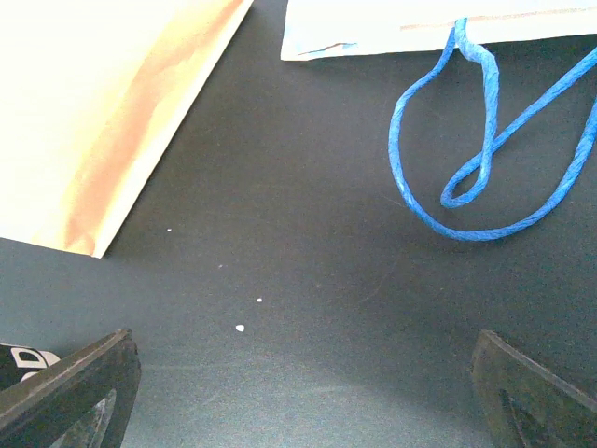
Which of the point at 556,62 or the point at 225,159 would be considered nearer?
the point at 556,62

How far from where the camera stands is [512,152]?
16.4 cm

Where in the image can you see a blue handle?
(466, 187)

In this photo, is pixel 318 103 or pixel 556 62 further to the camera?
pixel 318 103

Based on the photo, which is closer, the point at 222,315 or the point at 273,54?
the point at 222,315

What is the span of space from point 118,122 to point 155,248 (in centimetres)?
7.7

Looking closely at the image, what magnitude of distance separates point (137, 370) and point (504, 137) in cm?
17.0

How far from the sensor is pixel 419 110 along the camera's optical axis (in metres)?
0.19

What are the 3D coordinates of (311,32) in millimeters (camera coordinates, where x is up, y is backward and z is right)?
(113, -213, 10)

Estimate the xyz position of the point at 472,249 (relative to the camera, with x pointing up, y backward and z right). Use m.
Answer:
(-0.011, -0.158, 0.077)

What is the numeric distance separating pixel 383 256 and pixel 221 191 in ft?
0.34

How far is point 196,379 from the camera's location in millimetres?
188

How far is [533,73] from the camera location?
171 mm

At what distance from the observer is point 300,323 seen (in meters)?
0.18

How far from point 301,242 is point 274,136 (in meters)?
0.07

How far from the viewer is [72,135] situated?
0.19 metres

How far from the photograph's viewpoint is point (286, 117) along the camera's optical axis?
0.22 m

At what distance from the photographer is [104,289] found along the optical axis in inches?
9.09
